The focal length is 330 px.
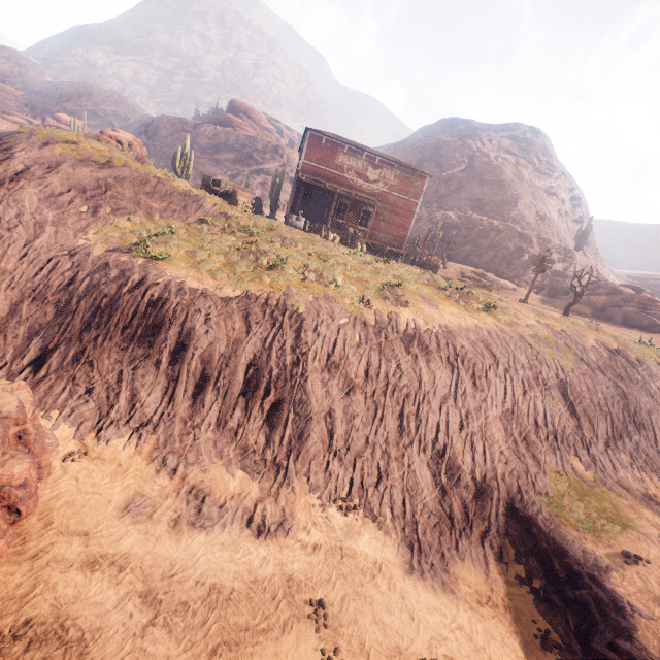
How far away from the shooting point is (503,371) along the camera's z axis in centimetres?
1284

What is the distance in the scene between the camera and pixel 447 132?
63094 millimetres

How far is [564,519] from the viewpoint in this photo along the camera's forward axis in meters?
9.98

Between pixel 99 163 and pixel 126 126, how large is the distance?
64.5m

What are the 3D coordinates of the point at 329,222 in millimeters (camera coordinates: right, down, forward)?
(-38, -8016, 24547)

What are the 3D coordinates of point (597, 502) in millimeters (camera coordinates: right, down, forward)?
(8559, 5525, 10555)

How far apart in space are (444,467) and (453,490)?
2.25 feet

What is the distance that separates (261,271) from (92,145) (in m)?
11.6

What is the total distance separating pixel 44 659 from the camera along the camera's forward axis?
203 inches

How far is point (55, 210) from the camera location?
1312 centimetres

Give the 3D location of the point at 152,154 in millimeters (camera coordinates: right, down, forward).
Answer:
(-29295, -28955, 54344)

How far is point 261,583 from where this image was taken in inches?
282

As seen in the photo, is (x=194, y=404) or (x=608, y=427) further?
(x=608, y=427)

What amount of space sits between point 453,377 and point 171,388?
9670 mm

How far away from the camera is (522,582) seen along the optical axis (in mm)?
9008

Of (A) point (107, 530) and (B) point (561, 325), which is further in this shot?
(B) point (561, 325)

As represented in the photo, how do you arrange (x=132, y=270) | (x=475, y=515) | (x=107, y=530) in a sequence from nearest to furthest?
(x=107, y=530)
(x=475, y=515)
(x=132, y=270)

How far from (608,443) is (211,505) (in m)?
14.2

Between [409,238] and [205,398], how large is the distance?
39.6 metres

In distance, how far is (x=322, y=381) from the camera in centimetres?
1102

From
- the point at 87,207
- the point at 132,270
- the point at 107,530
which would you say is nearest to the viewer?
the point at 107,530

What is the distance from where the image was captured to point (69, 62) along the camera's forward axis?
245ft

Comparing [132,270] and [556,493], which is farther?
[132,270]
